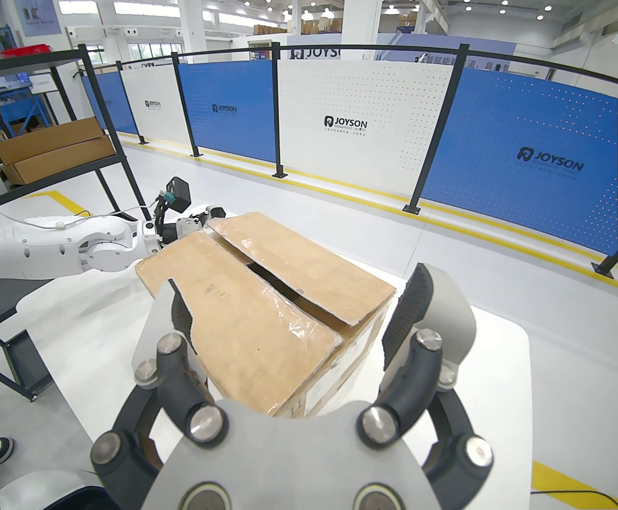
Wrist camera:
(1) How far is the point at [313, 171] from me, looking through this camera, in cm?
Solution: Depth: 251.3 centimeters.
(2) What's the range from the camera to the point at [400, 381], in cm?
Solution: Around 7.3 centimeters.
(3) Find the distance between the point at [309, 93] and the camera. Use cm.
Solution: The depth is 208.5 centimeters.
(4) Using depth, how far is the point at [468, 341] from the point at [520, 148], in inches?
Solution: Straight line: 86.9 inches.
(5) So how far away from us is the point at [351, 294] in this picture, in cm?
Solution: Roughly 30.0 centimeters.
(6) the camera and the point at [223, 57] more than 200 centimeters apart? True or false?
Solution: true
